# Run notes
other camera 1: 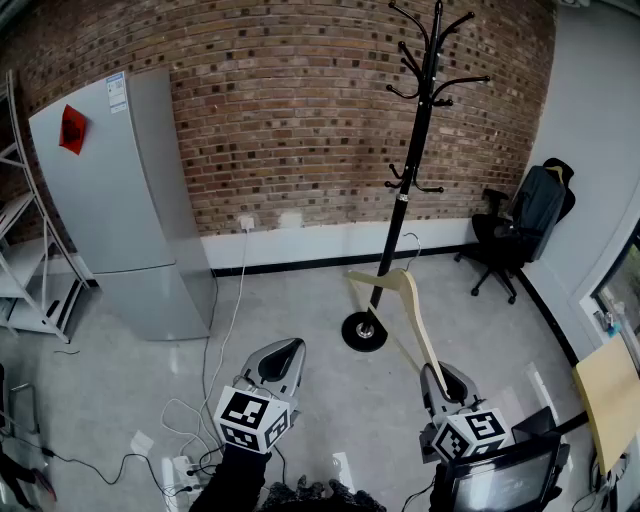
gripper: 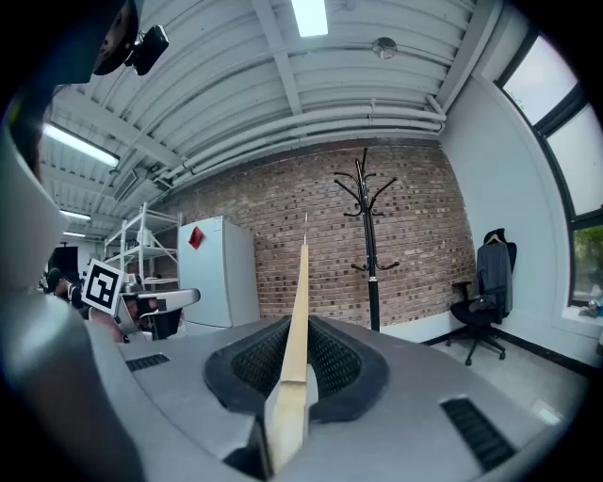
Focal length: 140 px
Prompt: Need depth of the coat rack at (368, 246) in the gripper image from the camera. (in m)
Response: 0.7

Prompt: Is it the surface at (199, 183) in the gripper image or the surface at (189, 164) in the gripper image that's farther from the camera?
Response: surface at (199, 183) in the gripper image

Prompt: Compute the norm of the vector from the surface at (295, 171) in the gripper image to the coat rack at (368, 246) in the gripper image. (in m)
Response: 1.3

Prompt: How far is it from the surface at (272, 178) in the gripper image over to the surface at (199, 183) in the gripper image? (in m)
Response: 1.2

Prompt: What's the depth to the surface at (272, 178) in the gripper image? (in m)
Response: 1.6

